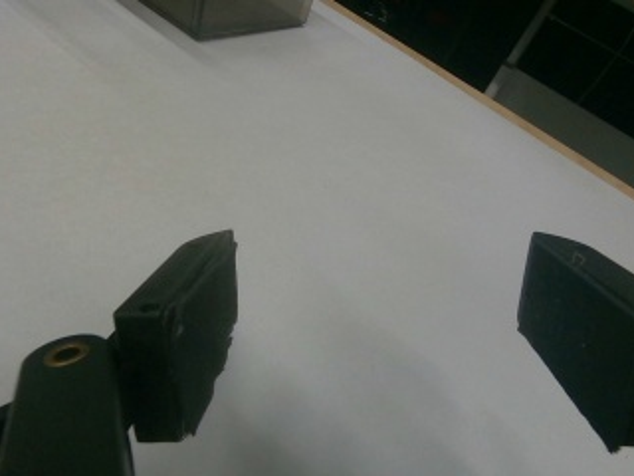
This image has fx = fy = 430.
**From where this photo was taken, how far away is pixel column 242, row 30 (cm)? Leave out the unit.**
32.8

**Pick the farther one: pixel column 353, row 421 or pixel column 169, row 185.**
pixel column 169, row 185

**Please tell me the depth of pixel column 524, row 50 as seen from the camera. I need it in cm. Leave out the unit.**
147.0

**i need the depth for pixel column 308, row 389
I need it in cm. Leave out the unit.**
14.8

